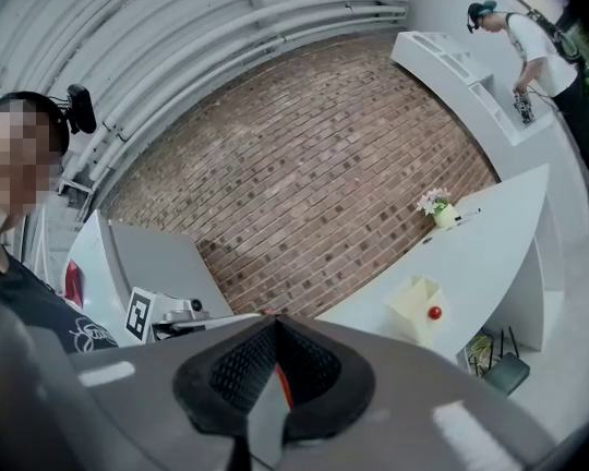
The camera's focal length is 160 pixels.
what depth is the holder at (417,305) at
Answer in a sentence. In this image, the depth of the holder at (417,305) is roughly 13.4 inches.
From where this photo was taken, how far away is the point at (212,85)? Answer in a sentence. The estimated depth of the point at (212,85) from the camera is 38.3 inches.
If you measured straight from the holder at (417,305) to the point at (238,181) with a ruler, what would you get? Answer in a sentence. A straight line from the holder at (417,305) to the point at (238,181) would be 38.4 inches long.
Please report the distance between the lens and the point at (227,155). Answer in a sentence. The camera sees the point at (227,155) at a depth of 36.4 inches.
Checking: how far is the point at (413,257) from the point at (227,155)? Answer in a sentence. Between the point at (413,257) and the point at (227,155), the distance is 46.3 inches.
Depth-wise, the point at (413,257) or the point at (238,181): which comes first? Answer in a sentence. Of the two, the point at (413,257) and the point at (238,181), the one nearest the camera is the point at (413,257).
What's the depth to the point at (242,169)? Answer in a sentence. The range from the camera to the point at (242,169) is 35.8 inches.
